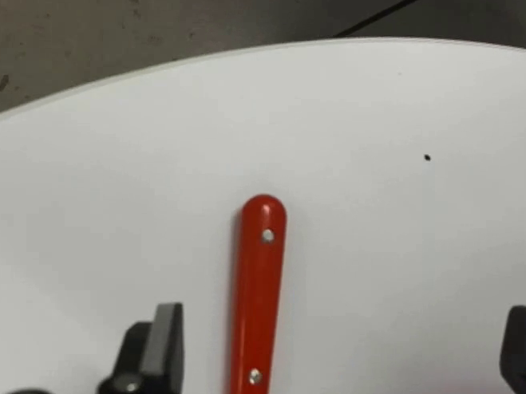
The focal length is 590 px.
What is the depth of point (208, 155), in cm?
22.5
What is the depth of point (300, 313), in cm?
22.6
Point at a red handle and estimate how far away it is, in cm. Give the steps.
Pixel: (264, 215)
Edge pixels: (234, 308), (277, 312)
Apparent size = √((277 - 234)² + (312 - 308)²) = 43 px
True size ≈ 1.6 cm
Distance = focal length · true size / apparent size = 590 · 1.6 / 43 = 22.0 cm
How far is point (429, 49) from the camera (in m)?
0.26
